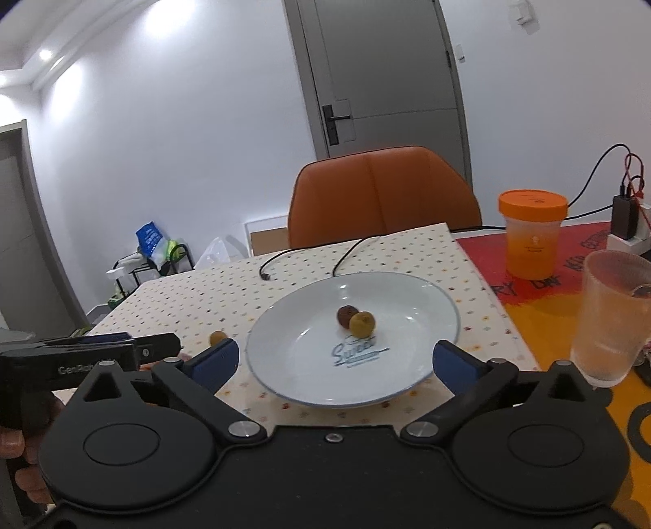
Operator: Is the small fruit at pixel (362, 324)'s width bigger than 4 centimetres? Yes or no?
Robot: No.
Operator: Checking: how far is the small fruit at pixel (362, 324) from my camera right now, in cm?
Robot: 30.5 centimetres.
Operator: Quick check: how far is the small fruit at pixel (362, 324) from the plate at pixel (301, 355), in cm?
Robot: 7.1 centimetres.
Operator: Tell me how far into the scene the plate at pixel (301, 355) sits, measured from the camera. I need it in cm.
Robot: 30.7 centimetres.
